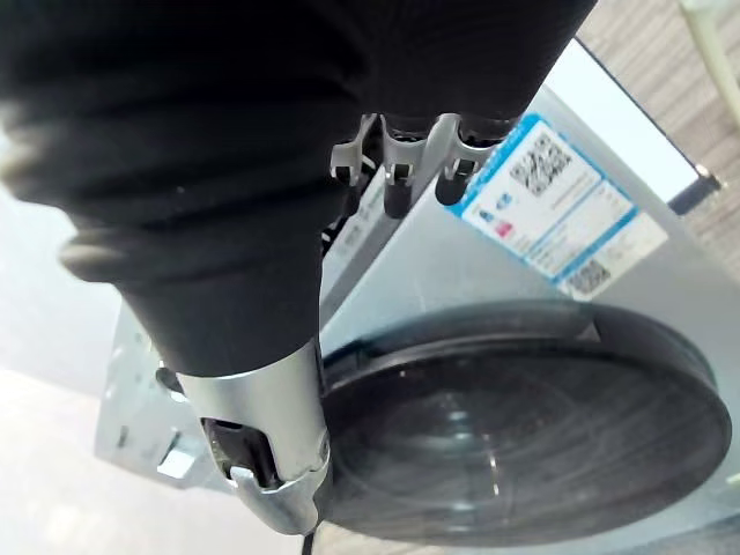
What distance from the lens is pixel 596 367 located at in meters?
0.21

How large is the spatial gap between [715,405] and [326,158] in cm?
31.6

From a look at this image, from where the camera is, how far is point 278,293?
62 mm

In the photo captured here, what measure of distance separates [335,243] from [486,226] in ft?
0.28

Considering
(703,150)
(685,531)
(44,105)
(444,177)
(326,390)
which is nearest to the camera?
(44,105)

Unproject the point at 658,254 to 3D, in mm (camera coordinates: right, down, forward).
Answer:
(165, -19, 194)

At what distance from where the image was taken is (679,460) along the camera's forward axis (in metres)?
0.28

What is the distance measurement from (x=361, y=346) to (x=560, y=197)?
147mm

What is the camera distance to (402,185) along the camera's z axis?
6.60 inches

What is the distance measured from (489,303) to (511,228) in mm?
50

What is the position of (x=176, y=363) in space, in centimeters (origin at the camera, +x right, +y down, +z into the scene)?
(-3.5, 1.4, 6.5)

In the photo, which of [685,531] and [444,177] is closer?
[444,177]

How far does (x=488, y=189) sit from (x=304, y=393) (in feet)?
0.49

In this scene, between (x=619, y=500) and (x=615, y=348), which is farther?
(x=619, y=500)

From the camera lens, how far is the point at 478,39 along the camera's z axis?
2.54 inches

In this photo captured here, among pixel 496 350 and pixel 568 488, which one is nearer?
pixel 496 350

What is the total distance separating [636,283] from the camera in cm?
20.4

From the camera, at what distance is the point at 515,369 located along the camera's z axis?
22.6 centimetres

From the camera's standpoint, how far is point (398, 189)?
17.0 cm

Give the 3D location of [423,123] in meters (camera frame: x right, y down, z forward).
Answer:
(0.020, -0.054, 0.114)

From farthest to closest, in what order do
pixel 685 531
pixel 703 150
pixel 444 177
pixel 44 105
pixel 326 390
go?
pixel 703 150 → pixel 685 531 → pixel 326 390 → pixel 444 177 → pixel 44 105

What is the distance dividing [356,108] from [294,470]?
8.4 centimetres

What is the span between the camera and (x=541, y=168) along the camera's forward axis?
0.566ft
